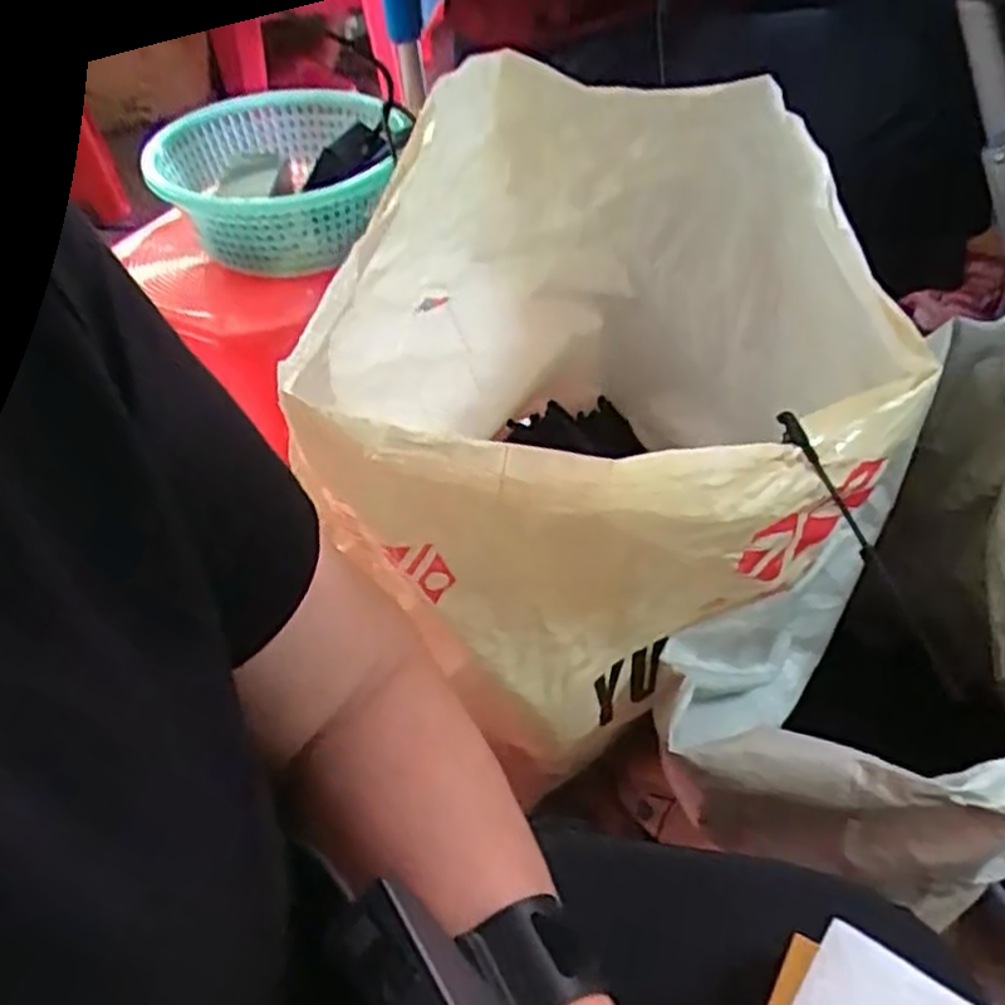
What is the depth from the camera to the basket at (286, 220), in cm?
85.1
